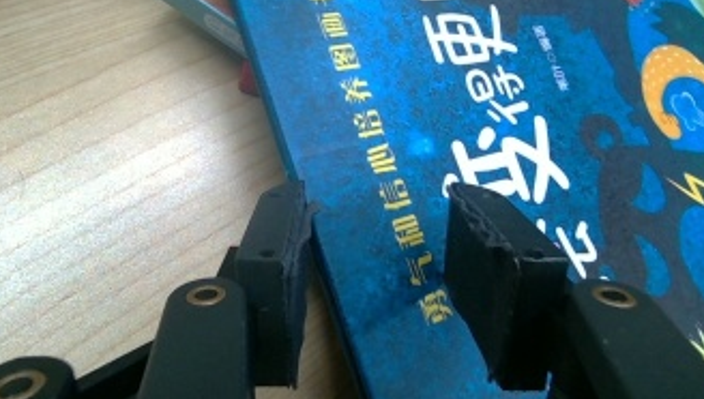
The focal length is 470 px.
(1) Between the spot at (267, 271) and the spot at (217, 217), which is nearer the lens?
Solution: the spot at (267, 271)
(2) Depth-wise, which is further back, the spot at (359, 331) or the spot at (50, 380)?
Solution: the spot at (359, 331)
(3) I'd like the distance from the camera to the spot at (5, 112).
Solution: 114mm
